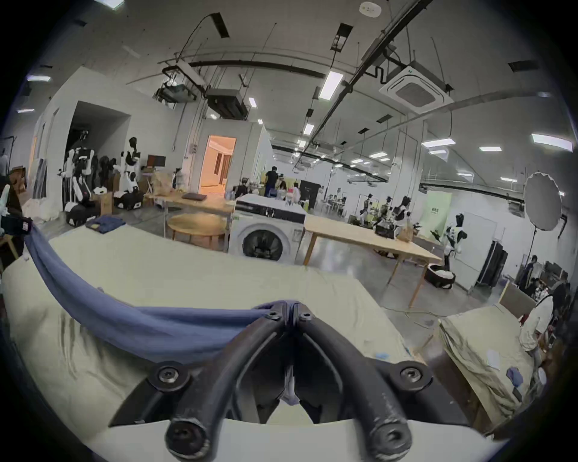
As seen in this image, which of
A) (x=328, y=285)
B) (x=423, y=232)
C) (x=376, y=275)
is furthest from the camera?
(x=423, y=232)

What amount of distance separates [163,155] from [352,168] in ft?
26.43

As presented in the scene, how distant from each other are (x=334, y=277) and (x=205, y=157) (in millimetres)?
6606

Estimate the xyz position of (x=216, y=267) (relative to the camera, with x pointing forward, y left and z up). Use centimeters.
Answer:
(80.2, 36.6, -18.2)

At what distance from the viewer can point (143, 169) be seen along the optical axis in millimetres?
3640

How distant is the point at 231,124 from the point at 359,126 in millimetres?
6423

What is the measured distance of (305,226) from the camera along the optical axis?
4.685 feet

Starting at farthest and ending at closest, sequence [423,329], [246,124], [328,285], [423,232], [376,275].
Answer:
[246,124], [423,232], [376,275], [423,329], [328,285]

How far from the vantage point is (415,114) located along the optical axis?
427.3cm

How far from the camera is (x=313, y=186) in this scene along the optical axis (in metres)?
7.75

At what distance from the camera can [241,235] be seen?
139.2 cm

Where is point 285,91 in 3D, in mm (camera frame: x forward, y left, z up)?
(5709, 129, 5958)

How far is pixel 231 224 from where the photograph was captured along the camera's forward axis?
140.0 cm

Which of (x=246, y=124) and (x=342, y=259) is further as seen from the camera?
(x=246, y=124)

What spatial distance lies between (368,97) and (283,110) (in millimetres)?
4627

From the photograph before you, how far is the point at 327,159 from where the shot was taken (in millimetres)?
7729

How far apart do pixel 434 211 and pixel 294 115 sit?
803.5 cm

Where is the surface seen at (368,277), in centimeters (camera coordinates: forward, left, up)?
(247.8, -125.9, -74.2)

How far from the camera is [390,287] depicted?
7.432ft

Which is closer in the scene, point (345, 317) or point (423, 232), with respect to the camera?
point (345, 317)

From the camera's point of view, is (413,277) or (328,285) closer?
(328,285)

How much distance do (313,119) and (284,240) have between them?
9.10m

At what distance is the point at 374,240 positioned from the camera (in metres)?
1.58
